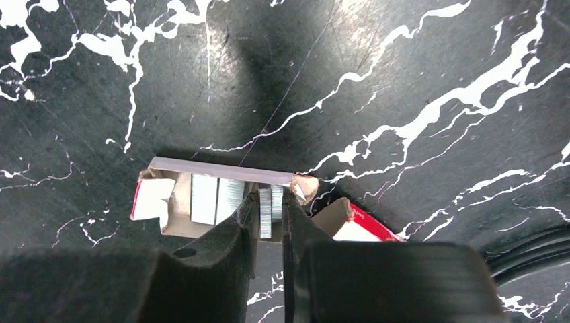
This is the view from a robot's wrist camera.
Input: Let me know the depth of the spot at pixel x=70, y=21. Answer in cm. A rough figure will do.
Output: 11 centimetres
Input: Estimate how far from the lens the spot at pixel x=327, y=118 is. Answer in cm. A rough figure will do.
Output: 13 centimetres
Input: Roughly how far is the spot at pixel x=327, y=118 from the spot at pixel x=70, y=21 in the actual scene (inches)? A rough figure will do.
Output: 4 inches
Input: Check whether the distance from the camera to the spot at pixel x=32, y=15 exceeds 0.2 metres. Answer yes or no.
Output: no
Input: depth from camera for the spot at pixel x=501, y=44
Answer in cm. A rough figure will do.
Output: 11 centimetres
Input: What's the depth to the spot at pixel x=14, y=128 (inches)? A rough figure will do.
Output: 5 inches
